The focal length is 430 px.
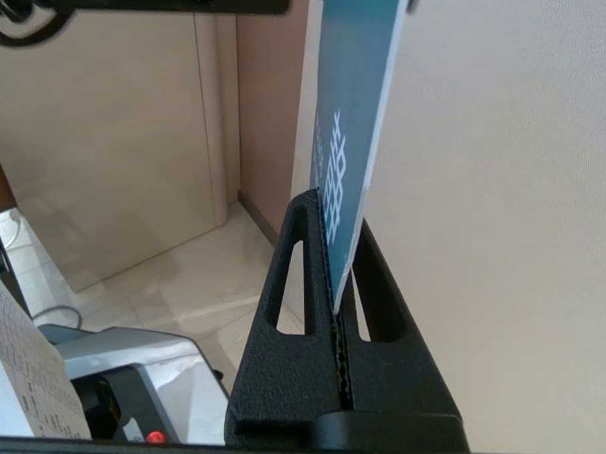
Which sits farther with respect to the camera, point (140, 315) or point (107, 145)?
point (140, 315)

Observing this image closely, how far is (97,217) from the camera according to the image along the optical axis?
2.941 ft

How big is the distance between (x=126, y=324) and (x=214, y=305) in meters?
0.209

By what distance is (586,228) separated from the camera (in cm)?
36.6

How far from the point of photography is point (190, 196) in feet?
3.349

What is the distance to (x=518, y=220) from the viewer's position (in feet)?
1.358

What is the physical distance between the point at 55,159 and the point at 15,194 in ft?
0.317

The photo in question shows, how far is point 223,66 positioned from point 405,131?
0.517 metres

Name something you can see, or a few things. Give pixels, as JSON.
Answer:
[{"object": "sign", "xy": [353, 121]}]

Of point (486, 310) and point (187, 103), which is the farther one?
point (187, 103)

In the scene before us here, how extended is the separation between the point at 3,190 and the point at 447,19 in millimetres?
761

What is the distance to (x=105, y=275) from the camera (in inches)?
40.36

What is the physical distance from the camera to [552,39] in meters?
0.321

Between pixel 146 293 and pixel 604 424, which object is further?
pixel 146 293

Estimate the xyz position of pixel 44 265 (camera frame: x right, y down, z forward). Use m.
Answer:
(-0.675, 0.101, 1.092)

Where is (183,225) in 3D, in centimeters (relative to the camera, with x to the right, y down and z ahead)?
(-30.2, -0.4, 107.0)

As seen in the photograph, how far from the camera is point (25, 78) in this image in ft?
2.103

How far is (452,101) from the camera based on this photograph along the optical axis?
1.349ft
